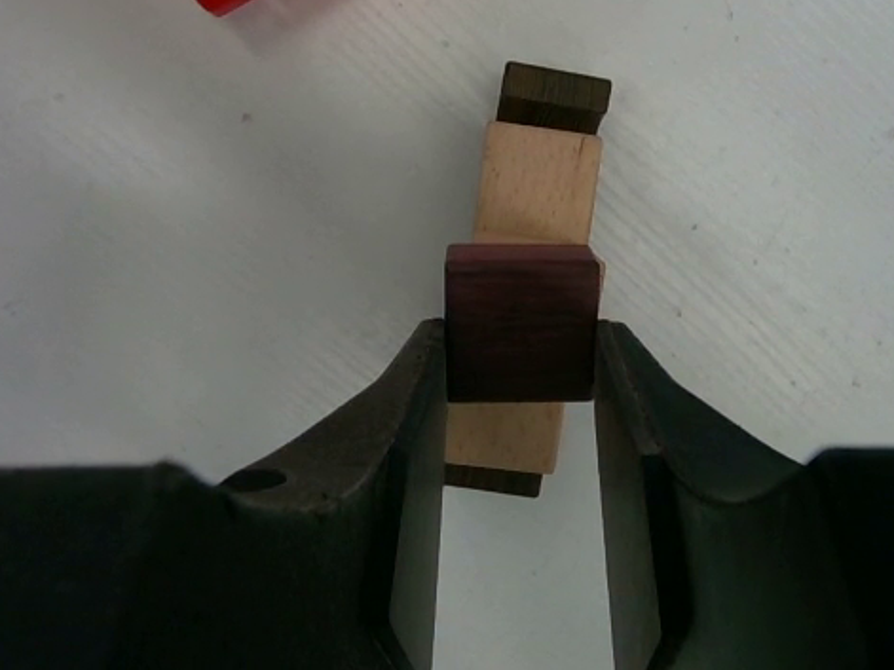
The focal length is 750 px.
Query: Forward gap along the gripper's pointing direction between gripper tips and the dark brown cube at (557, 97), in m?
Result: approximately 0.072 m
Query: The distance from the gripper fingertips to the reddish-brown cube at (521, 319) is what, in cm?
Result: approximately 0.4 cm
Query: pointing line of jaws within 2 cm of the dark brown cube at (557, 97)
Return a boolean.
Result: true
